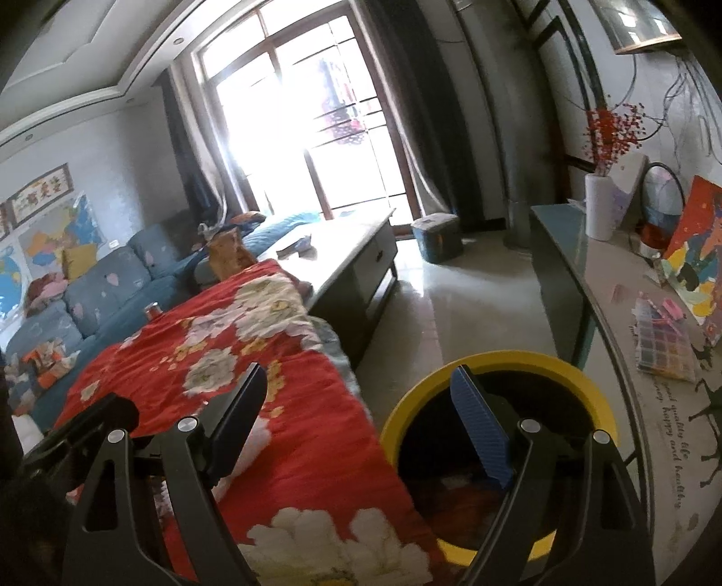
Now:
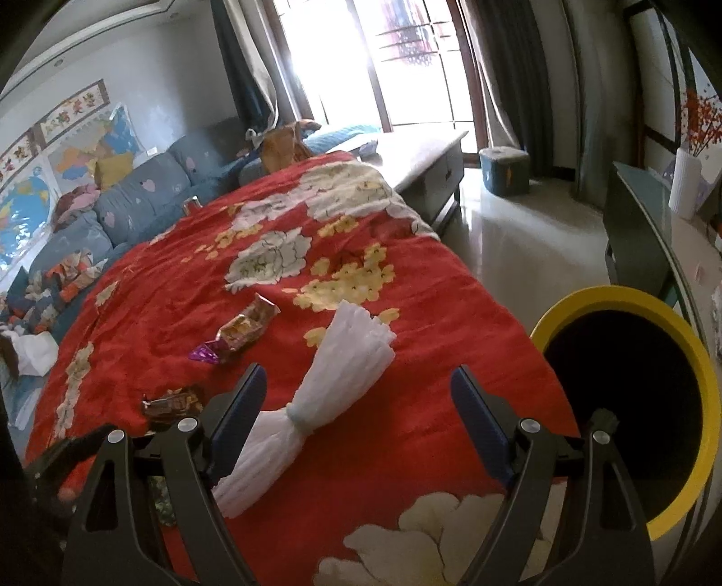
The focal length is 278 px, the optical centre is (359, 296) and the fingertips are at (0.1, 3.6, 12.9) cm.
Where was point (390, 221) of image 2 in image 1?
[287, 340]
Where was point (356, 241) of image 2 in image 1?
[264, 358]
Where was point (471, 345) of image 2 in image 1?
[319, 426]
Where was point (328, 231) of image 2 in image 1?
[247, 350]
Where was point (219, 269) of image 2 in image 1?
[178, 379]
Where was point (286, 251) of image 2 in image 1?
[222, 366]
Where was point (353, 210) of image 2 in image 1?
[264, 332]
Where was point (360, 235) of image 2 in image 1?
[266, 353]
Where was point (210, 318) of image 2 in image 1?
[175, 416]
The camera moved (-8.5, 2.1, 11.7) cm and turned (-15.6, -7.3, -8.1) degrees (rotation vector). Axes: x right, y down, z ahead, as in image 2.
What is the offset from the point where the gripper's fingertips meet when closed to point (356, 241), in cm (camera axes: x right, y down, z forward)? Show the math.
Same point in image 1: (264, 358)
Lens distortion: too large to triangulate
Estimated depth ≈ 26.5 cm
Right of the camera = (x - centre x) · depth / focal length = (356 - 359) · 26.5 / 278 = -0.3 cm
Down from the camera = (y - centre y) · depth / focal length = (241 - 296) · 26.5 / 278 = -5.2 cm
From the fingertips = (right, down, depth) - fingertips = (-0.3, -5.2, 26.5) - (0.1, 3.6, 12.9) = (-0.4, -8.8, 13.6) cm
Between the fingers? no
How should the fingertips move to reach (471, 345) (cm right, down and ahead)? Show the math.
Same point in image 1: (319, 426)
Lens distortion: too large to triangulate
Estimated depth ≈ 15.4 cm
Right of the camera ≈ 6.7 cm
Down from the camera ≈ 2.9 cm
From the fingertips = (right, down, depth) - fingertips = (6.7, 2.9, 15.4) - (0.1, 3.6, 12.9) = (6.6, -0.7, 2.5) cm
Between the fingers? no
